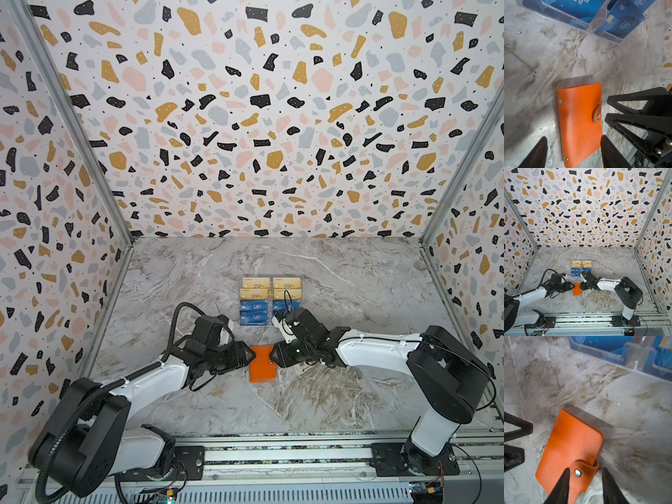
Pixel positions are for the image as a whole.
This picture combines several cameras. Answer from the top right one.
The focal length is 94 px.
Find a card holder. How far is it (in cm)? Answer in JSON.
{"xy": [579, 120], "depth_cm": 13.0}
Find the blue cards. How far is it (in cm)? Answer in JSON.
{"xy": [622, 21], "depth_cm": 15.5}
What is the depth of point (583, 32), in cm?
14.6
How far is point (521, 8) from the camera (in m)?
0.09
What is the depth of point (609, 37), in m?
0.18
